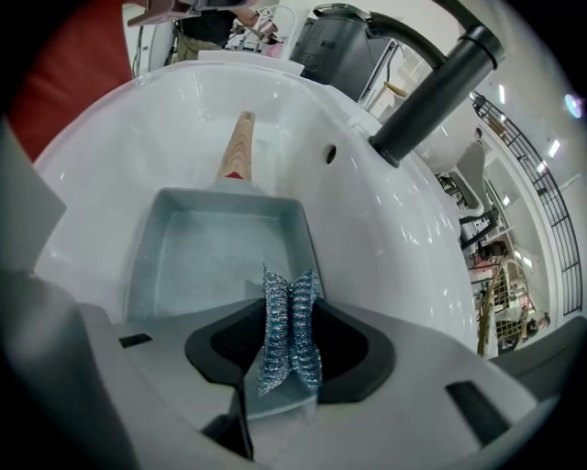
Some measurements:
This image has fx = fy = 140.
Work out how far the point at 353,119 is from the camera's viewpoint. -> 13.6 centimetres
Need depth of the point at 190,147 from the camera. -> 16.8 centimetres
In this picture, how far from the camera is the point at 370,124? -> 14.6 centimetres
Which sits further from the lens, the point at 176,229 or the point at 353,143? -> the point at 176,229
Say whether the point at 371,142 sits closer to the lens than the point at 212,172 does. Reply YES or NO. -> YES
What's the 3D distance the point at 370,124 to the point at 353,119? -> 3.2 centimetres
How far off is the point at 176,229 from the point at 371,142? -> 24.1 centimetres
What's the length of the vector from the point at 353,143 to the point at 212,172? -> 18.4 centimetres
